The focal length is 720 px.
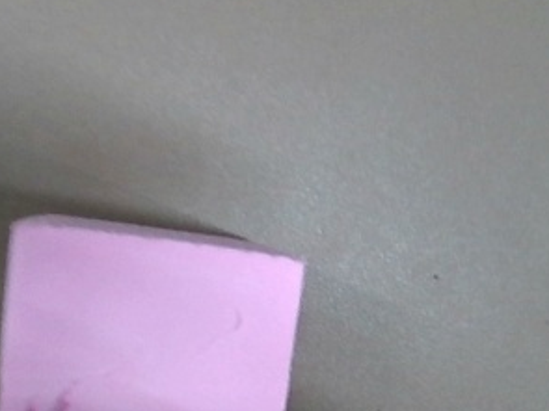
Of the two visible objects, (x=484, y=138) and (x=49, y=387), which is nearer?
(x=49, y=387)

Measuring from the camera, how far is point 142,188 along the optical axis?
20.1 cm

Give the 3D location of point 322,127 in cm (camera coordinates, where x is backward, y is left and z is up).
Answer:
(-21.0, -1.3, 2.2)

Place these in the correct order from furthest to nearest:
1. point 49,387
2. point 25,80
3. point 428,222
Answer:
point 428,222, point 25,80, point 49,387

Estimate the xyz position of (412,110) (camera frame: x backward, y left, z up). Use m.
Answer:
(-0.214, -0.039, 0.027)

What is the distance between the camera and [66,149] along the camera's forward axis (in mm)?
197

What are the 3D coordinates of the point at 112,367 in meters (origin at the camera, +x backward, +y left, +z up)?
(-0.143, 0.033, -0.033)

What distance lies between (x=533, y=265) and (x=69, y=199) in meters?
0.137

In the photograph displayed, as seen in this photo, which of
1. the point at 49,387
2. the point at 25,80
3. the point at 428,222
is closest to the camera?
the point at 49,387

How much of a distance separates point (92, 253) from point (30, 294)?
0.015 m

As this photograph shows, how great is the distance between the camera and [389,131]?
0.213 meters

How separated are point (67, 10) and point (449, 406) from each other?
159 mm

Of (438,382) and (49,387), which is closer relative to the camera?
(49,387)

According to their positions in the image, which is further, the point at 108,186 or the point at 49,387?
the point at 108,186

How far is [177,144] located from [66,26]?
0.045 m

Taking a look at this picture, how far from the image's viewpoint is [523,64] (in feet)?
0.719

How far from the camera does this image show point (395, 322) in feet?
0.704

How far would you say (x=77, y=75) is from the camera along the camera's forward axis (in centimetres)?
19.7

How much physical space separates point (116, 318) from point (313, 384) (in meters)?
0.085

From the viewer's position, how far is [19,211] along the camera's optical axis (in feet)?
0.640

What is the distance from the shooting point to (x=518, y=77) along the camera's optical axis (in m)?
0.219

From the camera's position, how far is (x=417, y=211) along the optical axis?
0.215m
